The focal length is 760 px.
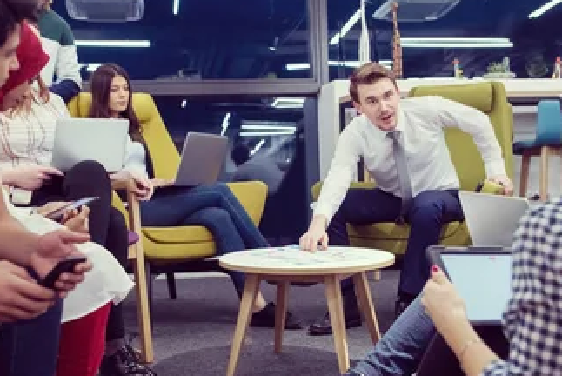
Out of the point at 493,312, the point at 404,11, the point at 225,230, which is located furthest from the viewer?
the point at 404,11

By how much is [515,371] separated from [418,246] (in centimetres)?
204

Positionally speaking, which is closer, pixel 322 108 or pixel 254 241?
pixel 254 241

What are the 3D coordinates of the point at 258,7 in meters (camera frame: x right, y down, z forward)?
(-0.17, -1.35, 5.66)

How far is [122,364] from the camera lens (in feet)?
7.60

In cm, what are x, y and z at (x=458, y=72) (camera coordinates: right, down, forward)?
(114, -75, 495)

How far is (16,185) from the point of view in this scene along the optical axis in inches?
84.0

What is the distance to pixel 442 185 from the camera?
10.5 ft

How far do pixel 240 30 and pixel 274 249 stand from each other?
320cm

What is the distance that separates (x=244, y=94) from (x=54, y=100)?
2.28 m

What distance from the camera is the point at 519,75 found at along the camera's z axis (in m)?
5.36

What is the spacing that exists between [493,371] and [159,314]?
271cm

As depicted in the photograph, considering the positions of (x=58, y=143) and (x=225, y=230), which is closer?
(x=58, y=143)

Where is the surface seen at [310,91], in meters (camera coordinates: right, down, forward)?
(0.19, -0.61, 4.82)

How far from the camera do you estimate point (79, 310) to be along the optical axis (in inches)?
67.4

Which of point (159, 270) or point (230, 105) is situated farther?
point (230, 105)

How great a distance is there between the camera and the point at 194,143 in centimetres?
290

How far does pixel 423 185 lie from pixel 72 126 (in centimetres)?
158

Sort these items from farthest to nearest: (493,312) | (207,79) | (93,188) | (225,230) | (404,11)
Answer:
1. (404,11)
2. (207,79)
3. (225,230)
4. (93,188)
5. (493,312)

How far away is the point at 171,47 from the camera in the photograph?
207 inches

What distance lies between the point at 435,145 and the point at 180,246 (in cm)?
115

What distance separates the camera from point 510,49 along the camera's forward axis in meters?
5.59

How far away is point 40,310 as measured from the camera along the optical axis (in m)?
1.18
